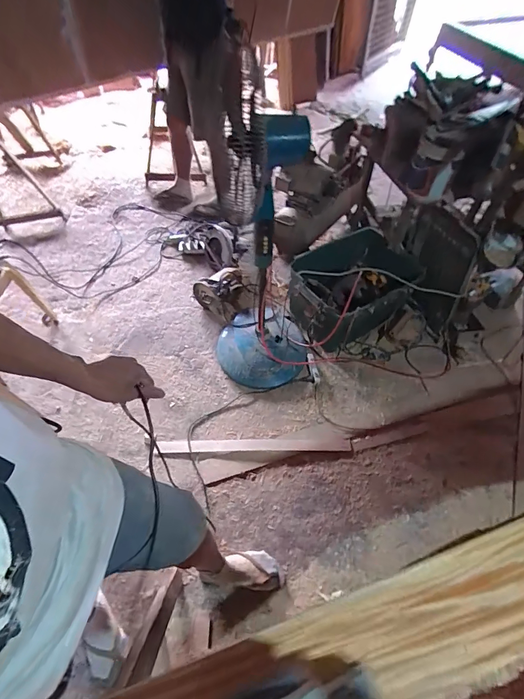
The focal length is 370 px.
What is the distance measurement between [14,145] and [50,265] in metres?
0.965

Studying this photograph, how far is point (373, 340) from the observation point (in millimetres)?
1661

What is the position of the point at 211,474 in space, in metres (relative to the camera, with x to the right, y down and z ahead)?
(-0.184, 0.455, 1.339)

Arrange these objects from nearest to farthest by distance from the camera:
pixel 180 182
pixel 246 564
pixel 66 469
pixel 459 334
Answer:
pixel 66 469 → pixel 246 564 → pixel 459 334 → pixel 180 182

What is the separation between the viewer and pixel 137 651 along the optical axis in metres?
0.754

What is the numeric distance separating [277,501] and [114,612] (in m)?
0.587

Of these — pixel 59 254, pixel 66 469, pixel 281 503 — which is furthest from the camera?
pixel 59 254

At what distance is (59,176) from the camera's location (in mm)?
2263

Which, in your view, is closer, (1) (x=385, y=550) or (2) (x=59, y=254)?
(1) (x=385, y=550)

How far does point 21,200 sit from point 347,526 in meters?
2.466

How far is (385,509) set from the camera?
1.284 m

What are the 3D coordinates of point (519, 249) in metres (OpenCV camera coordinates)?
(0.961, -0.372, 1.375)

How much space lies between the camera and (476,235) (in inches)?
54.98

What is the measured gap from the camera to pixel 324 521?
1.271 metres

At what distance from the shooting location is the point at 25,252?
158.6 cm

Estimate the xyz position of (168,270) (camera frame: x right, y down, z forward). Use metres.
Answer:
(-0.473, -0.398, 1.868)

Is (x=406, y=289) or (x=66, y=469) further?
(x=406, y=289)

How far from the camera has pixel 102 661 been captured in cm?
100.6

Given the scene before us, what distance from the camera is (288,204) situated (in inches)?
69.06

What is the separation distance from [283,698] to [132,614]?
35.37 inches

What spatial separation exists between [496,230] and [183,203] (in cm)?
160.4

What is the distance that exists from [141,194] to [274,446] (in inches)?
66.00

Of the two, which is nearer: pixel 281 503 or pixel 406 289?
pixel 281 503
